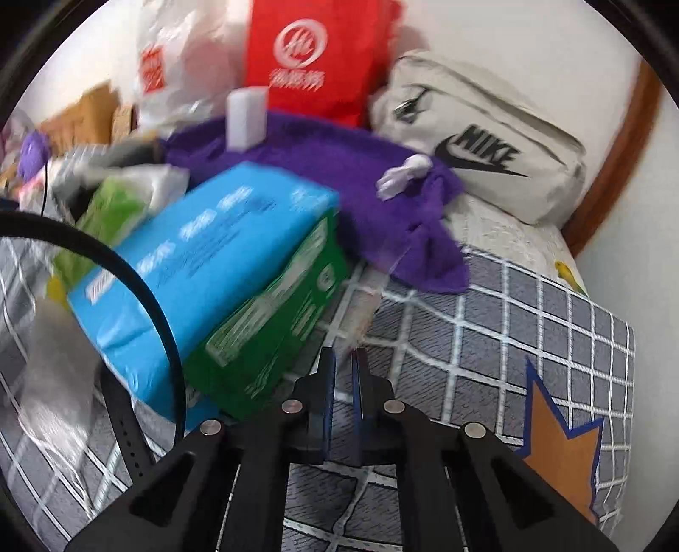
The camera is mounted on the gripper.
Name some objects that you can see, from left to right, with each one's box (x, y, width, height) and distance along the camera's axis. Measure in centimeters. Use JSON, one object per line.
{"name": "blue tissue pack", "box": [68, 162, 271, 267], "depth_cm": 10.7}
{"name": "purple towel", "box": [166, 113, 303, 180], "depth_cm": 19.3}
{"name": "green box", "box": [184, 211, 163, 208], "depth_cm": 10.6}
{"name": "white small box", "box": [226, 87, 42, 65], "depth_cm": 24.7}
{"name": "white Nike bag", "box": [371, 50, 214, 175], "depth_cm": 27.0}

